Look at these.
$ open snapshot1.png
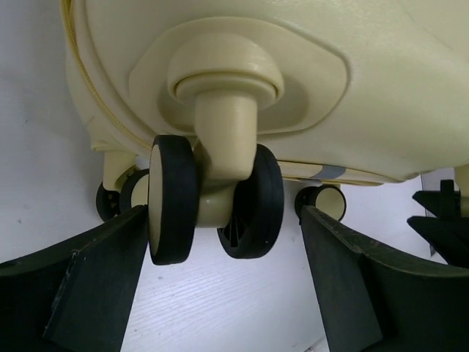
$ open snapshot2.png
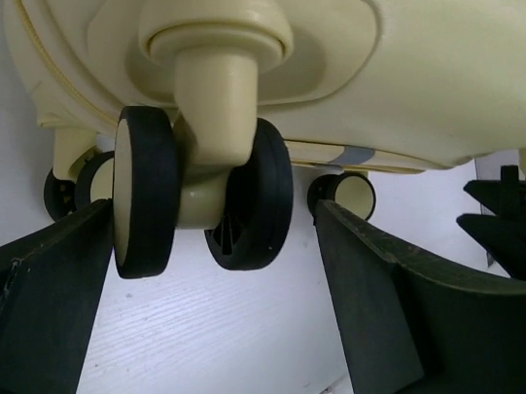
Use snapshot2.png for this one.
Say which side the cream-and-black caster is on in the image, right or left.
Right.
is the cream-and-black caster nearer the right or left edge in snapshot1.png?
Right.
